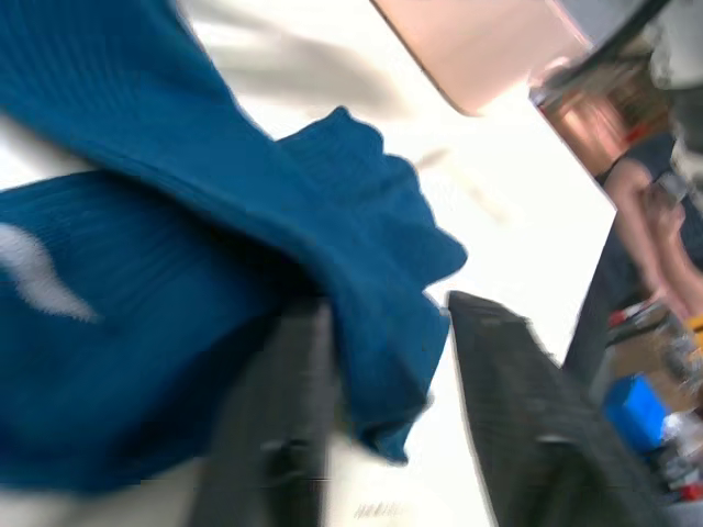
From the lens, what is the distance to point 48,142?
0.106m

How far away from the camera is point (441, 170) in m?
0.270

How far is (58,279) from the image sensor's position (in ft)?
0.288

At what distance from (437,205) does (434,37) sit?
0.606ft

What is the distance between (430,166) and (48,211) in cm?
20.9

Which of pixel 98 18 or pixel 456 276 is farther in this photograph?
pixel 456 276

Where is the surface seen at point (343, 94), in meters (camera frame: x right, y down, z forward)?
(-0.003, -0.093, 0.241)

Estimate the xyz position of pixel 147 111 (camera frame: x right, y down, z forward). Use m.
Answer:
(-0.059, -0.044, 0.126)

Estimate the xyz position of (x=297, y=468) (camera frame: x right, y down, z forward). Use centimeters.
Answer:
(-0.7, 2.8, 5.8)

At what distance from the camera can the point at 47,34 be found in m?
0.113

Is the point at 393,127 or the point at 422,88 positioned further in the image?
the point at 422,88

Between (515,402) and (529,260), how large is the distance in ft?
0.786

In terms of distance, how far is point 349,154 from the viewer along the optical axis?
193mm

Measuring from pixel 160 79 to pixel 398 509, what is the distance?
14.6 centimetres

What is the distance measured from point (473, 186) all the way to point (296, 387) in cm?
25.4

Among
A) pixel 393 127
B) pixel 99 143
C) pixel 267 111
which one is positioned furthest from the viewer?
pixel 393 127

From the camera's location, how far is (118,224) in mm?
99

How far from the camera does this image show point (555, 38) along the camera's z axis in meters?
0.318

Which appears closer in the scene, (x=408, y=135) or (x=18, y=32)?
(x=18, y=32)

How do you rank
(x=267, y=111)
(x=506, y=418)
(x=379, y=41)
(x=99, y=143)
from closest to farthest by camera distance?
(x=506, y=418), (x=99, y=143), (x=267, y=111), (x=379, y=41)

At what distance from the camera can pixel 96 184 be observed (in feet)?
0.336

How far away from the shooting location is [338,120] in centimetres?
20.6
